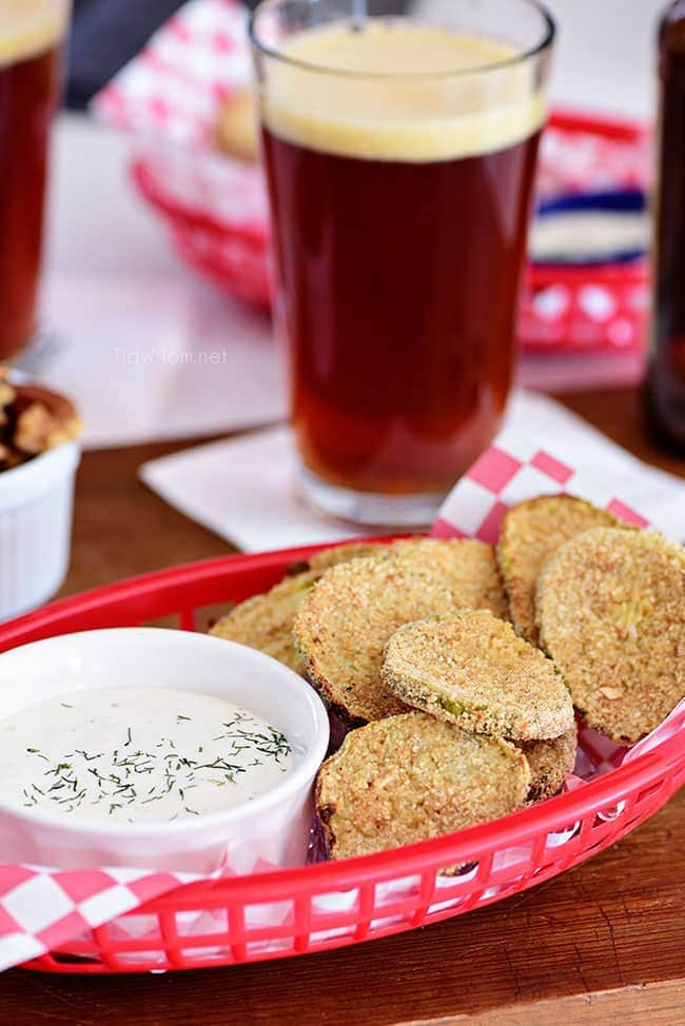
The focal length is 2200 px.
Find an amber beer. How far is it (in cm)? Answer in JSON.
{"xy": [397, 248], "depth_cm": 64.1}
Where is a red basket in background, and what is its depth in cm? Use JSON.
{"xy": [550, 296], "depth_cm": 78.0}
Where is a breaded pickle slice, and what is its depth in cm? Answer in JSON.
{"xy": [415, 784], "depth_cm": 48.2}
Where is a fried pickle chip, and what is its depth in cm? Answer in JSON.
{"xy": [617, 627], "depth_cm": 52.9}
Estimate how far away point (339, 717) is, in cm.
50.6
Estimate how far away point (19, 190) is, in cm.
74.7
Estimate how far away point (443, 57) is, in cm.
66.0
